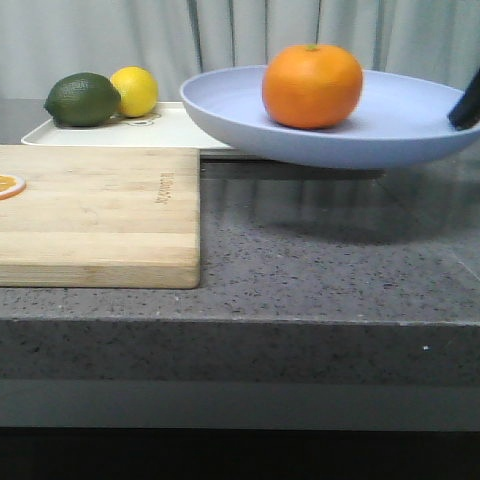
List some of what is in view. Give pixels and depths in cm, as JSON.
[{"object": "yellow lemon", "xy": [138, 89], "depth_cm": 64.0}, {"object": "green lime", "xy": [84, 99], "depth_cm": 58.5}]
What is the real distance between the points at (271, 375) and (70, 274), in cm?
11.8
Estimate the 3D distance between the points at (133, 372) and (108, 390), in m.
0.04
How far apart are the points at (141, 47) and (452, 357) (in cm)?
72.8
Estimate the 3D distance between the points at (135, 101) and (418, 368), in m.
0.50
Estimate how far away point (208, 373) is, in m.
0.26
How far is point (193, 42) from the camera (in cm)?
78.9
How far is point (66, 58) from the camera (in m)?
0.82
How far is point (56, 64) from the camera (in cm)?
83.3
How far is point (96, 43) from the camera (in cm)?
79.8
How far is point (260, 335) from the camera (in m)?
0.24
